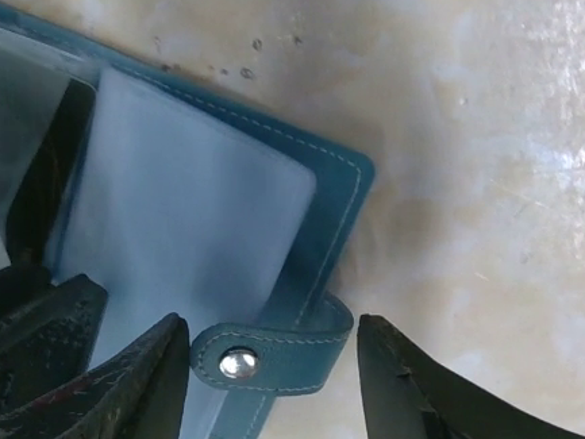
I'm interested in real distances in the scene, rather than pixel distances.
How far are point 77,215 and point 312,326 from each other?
7.3 cm

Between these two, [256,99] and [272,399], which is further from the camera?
[272,399]

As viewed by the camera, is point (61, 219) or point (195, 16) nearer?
point (195, 16)

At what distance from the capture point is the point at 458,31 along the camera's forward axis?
0.135 m

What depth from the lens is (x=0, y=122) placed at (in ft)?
0.494

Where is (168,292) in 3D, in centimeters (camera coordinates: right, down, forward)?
(-3.4, 2.0, 15.7)

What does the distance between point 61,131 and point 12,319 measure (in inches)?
1.96

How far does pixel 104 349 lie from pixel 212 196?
6.5 centimetres

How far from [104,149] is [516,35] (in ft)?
0.342

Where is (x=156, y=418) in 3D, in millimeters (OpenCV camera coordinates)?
(-25, 37, 107)

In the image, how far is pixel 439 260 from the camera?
15.6 cm

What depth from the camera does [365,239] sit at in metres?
0.158

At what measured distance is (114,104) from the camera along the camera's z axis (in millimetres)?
148

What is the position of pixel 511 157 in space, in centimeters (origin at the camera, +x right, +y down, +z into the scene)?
(5.3, -1.5, 14.3)

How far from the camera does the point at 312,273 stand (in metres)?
0.155

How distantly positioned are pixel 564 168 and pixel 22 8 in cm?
14.3

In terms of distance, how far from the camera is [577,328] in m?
0.154

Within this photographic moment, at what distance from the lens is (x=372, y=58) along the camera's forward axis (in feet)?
0.463

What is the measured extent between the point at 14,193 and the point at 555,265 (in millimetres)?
146

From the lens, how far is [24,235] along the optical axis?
6.62 inches
